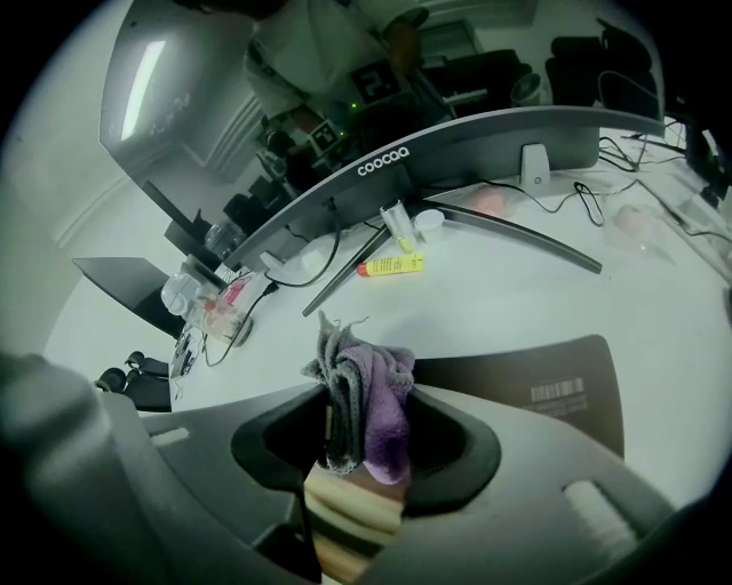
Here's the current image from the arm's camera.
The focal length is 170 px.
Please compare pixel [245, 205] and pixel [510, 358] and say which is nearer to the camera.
pixel [510, 358]
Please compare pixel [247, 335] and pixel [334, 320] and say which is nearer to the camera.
pixel [334, 320]
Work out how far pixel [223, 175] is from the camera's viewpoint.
13.3 centimeters
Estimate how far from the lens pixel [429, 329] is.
13.9 centimeters
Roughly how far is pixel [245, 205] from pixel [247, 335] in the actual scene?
25.4 centimeters
